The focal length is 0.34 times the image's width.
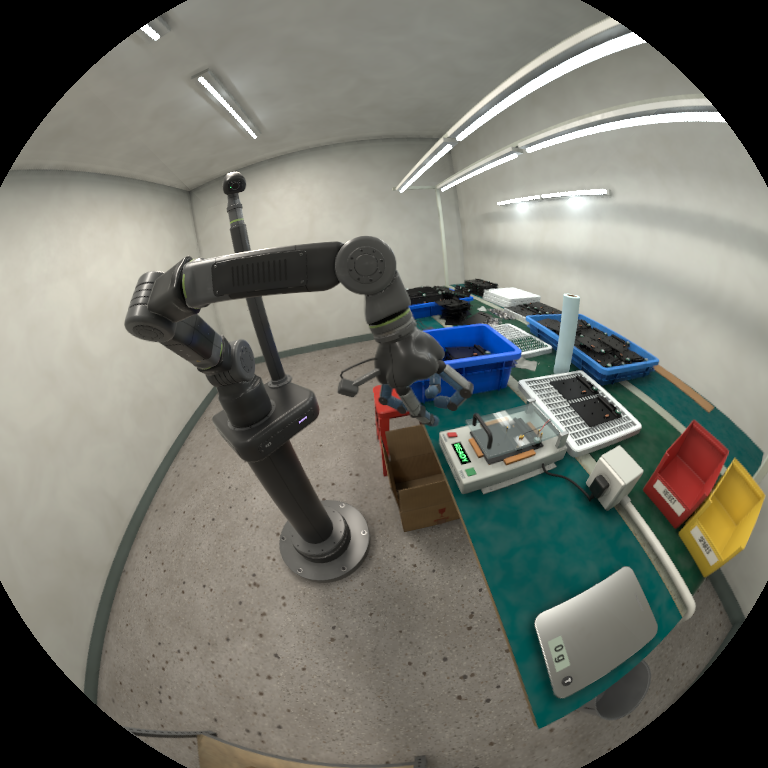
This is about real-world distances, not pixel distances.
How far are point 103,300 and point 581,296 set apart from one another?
11.545 feet

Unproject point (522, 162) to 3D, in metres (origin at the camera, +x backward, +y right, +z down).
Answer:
(-1.357, 1.131, -1.809)

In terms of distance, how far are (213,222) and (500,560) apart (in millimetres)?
3918

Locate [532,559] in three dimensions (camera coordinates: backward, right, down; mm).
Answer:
(-337, 265, 313)

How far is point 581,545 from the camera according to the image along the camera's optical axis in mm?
322

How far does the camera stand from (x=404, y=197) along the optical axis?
8.590 ft

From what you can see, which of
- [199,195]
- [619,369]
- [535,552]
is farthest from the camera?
[199,195]

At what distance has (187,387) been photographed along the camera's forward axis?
2.209 metres

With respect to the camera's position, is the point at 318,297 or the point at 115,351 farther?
the point at 318,297

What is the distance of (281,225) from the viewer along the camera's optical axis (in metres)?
2.586

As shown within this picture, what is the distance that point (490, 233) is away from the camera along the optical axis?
2.271 metres

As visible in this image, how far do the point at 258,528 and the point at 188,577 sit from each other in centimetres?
57.3

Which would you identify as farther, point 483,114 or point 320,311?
point 320,311

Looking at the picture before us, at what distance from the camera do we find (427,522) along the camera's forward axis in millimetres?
1130

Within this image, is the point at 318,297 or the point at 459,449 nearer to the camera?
the point at 459,449

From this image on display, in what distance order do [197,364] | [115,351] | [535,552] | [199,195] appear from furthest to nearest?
[199,195], [115,351], [197,364], [535,552]

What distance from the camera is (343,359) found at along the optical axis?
306.1cm

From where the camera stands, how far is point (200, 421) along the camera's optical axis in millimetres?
2278

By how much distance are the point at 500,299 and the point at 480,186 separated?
1.605 m

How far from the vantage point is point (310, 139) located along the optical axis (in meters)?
1.893

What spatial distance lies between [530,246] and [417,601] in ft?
8.267

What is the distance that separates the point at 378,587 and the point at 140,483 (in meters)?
1.912

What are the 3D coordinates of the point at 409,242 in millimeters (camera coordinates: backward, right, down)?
(-2919, 319, -1773)
